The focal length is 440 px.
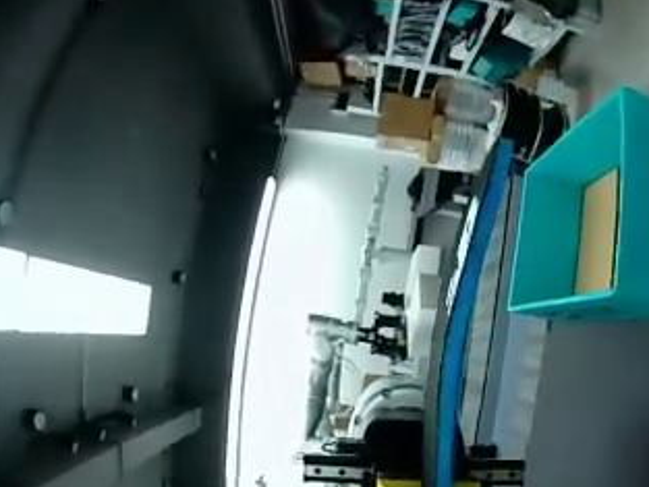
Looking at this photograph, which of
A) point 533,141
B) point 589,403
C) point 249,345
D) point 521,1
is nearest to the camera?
point 589,403

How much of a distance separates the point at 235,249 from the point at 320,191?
46.23 inches

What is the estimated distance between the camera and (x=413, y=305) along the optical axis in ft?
7.227

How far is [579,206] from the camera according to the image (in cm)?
78.5

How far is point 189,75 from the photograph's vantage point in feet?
13.790

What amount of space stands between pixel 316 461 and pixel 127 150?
3869 mm

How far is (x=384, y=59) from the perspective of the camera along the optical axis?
3947 millimetres

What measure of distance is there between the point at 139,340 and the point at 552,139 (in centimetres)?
405.8

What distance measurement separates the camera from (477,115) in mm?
2773

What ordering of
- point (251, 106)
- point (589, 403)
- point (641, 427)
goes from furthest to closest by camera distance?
point (251, 106), point (589, 403), point (641, 427)

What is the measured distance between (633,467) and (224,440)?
4948mm

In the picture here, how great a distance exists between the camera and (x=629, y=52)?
193.9cm

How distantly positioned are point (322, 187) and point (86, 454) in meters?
3.644

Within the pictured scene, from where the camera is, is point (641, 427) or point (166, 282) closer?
point (641, 427)

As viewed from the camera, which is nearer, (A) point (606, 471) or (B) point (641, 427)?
(B) point (641, 427)

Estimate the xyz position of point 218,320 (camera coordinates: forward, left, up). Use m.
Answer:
(4.965, 1.254, -0.823)

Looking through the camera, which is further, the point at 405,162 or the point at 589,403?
the point at 405,162

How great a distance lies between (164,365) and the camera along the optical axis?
4703 mm

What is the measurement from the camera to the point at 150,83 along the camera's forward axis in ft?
11.768

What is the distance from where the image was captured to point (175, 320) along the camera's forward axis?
16.175 ft

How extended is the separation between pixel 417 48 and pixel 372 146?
153.7 cm

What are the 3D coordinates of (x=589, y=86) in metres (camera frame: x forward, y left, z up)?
(2.434, -1.645, 1.183)

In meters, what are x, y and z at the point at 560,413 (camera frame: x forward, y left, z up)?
(0.697, -0.448, -0.318)
